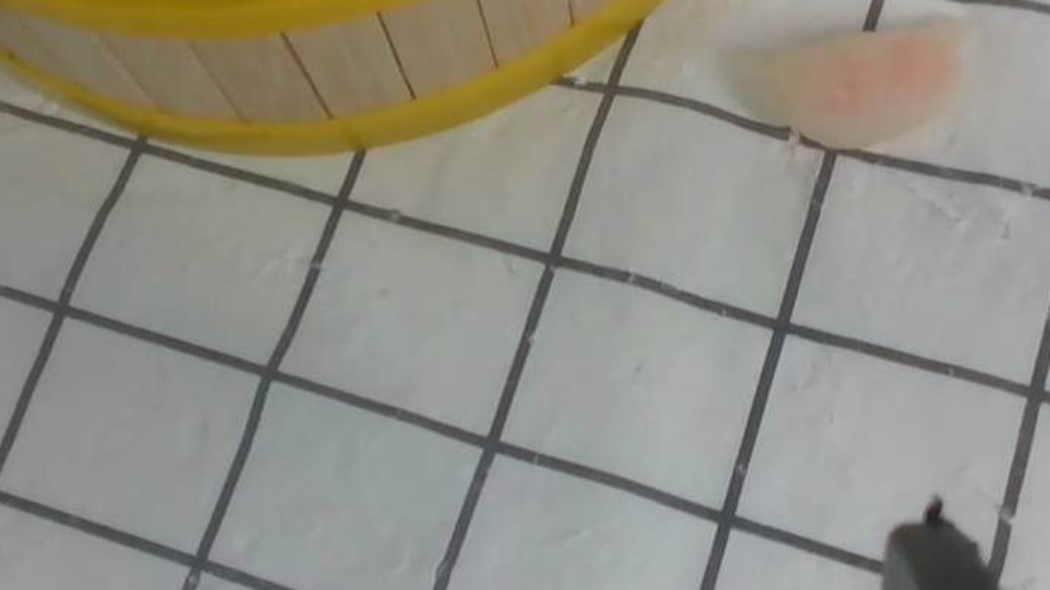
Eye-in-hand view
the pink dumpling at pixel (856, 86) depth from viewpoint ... 27.0 centimetres
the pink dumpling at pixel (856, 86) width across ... 2.3 centimetres
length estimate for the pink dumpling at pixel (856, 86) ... 3.8 centimetres
